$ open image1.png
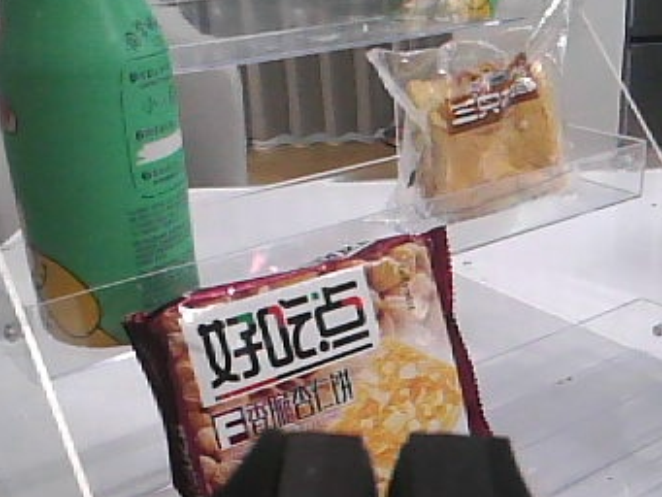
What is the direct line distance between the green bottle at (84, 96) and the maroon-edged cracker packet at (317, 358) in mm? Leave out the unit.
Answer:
129
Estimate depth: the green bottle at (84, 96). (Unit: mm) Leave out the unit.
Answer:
349
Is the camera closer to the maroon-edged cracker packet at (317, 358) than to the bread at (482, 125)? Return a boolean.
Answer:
true
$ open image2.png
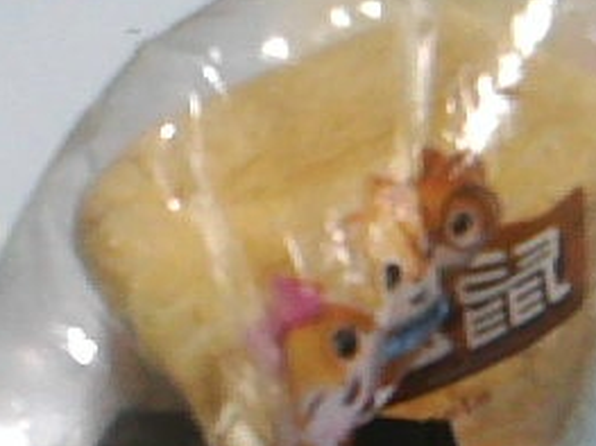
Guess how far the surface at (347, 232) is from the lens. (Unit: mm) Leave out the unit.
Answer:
109
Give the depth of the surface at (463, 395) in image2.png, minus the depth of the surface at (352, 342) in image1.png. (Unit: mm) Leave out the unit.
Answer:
-252
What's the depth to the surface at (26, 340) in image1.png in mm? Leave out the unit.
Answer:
345
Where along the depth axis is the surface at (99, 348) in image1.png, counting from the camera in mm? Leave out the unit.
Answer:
381
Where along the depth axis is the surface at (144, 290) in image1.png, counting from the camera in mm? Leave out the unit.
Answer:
373
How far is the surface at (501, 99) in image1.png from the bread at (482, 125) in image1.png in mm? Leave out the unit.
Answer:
16
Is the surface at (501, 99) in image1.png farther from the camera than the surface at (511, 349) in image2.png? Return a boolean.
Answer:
true
